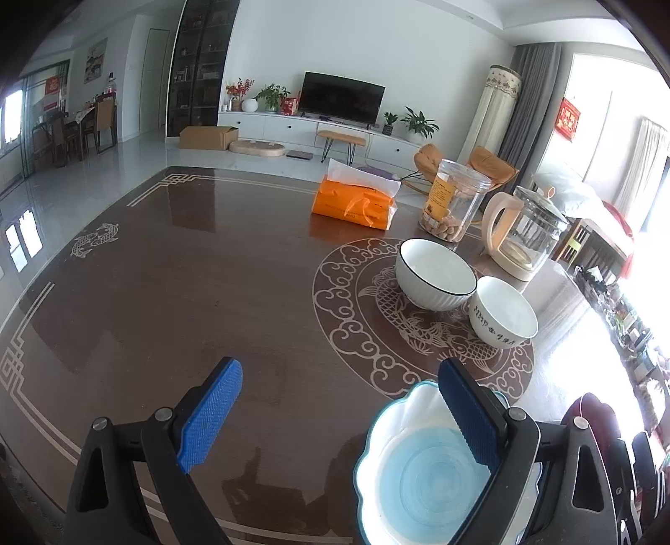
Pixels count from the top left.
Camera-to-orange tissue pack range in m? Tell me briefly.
0.453 m from the camera.
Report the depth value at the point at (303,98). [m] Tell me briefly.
Looks like 2.248 m.
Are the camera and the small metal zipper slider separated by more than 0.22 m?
There isn't a small metal zipper slider in this view.
